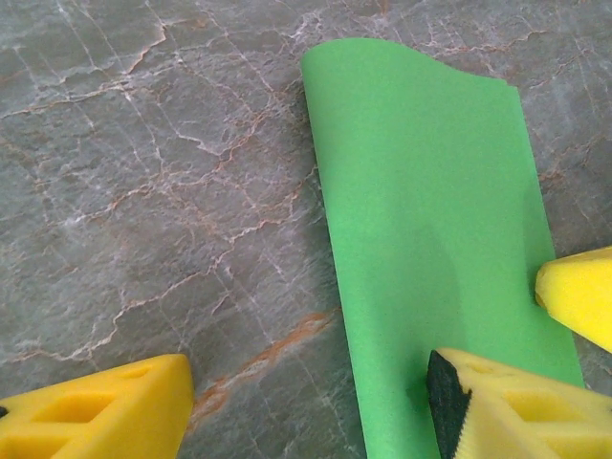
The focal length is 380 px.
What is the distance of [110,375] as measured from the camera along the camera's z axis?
79 mm

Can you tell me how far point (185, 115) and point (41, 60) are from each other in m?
0.038

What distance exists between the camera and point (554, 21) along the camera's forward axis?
161 millimetres

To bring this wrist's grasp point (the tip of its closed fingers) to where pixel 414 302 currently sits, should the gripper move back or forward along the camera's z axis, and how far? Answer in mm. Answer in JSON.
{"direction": "forward", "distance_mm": 18}

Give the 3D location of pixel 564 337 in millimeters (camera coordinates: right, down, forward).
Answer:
(93, 38, 132)

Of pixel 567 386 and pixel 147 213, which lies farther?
pixel 147 213

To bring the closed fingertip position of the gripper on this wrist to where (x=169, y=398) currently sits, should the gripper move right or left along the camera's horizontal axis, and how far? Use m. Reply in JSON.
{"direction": "left", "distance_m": 0.031}

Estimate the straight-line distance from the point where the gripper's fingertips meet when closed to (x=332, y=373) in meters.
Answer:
0.016

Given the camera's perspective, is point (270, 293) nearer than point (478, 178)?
Yes

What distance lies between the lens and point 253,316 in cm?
10.3

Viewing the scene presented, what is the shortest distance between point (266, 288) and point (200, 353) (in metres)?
0.024

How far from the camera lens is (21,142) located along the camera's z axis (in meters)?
0.093

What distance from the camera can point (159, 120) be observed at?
0.104 meters

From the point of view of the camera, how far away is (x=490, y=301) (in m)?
0.123

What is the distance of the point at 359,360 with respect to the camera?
105mm

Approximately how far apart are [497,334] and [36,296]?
0.133m

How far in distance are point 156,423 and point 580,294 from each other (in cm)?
12.2

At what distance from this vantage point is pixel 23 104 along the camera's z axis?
95 mm

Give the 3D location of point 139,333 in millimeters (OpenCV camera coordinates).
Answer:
(-41, 26, 94)

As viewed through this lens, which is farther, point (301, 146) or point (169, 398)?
point (301, 146)

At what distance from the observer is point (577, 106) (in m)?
0.157

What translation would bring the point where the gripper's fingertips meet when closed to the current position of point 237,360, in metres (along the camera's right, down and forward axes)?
(-0.018, 0.000, 0.006)

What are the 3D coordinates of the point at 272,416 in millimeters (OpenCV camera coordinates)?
(-8, 50, 100)

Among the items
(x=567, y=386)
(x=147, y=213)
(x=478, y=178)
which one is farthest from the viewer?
(x=478, y=178)

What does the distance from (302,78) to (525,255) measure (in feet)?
0.323

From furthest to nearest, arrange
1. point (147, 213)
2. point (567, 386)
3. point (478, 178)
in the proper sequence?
point (478, 178), point (147, 213), point (567, 386)

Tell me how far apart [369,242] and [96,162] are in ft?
0.253
